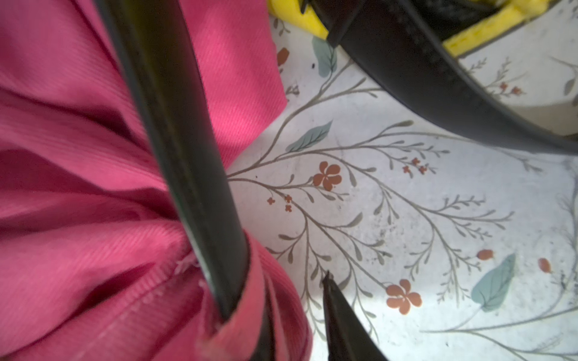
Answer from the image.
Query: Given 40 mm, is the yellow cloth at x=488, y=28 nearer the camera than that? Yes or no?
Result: no
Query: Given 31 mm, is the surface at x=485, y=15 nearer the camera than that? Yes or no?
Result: no
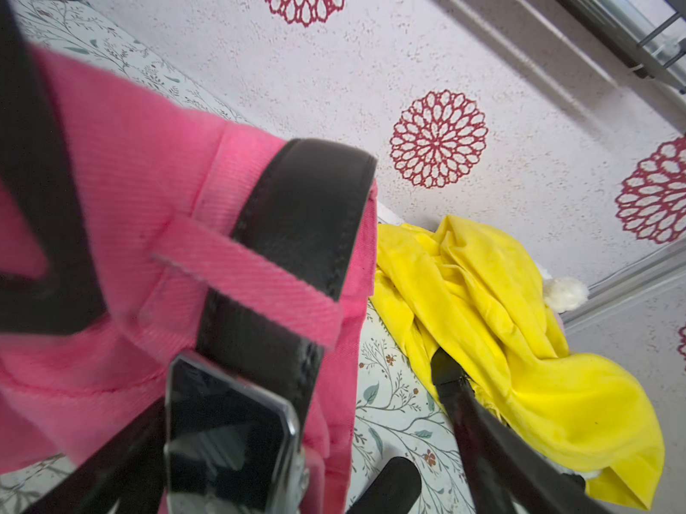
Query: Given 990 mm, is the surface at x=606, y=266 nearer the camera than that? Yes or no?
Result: yes
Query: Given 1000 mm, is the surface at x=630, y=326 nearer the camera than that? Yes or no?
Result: yes
